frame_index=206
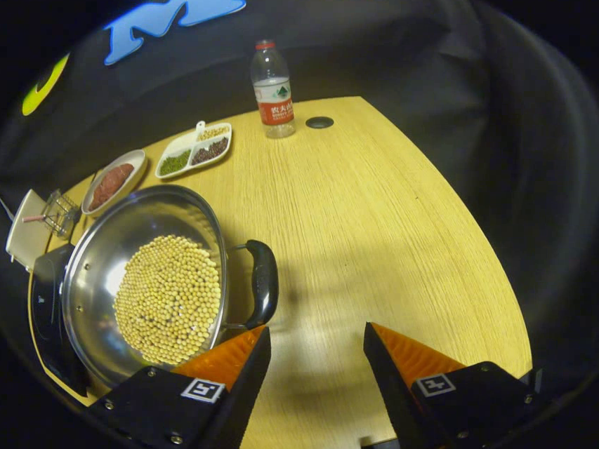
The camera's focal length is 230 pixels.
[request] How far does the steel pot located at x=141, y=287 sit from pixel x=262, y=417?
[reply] approximately 22.6 centimeters
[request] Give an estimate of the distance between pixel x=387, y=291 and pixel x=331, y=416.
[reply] approximately 14.0 centimeters
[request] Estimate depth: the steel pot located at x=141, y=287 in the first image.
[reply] approximately 23.6 centimeters
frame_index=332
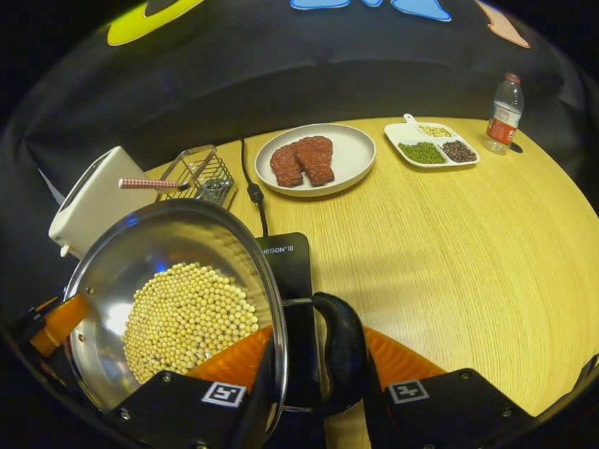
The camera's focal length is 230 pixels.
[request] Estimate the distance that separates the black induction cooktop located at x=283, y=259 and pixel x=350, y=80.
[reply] approximately 44.8 centimeters
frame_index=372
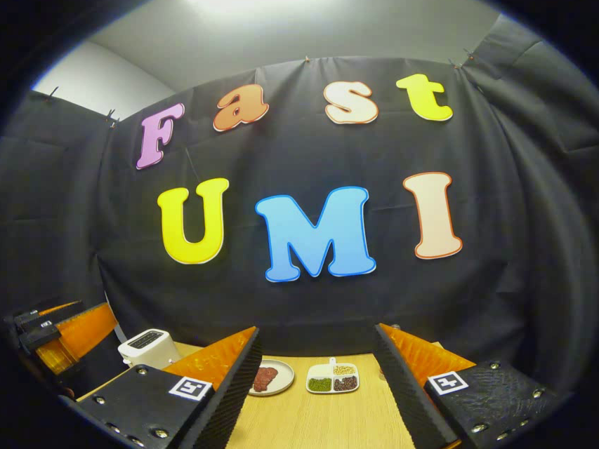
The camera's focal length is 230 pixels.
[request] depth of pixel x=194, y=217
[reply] approximately 79.2 centimeters
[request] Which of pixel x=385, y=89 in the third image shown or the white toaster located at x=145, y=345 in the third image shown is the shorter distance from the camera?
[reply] the white toaster located at x=145, y=345 in the third image shown
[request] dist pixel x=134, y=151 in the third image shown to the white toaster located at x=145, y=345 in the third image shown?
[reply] approximately 99.3 centimeters
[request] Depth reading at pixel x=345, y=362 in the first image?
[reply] approximately 15.6 centimeters
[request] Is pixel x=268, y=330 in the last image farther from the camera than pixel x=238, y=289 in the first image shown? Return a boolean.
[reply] true
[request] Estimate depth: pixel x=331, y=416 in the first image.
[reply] approximately 12.4 centimeters
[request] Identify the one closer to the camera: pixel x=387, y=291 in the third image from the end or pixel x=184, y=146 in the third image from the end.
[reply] pixel x=387, y=291 in the third image from the end
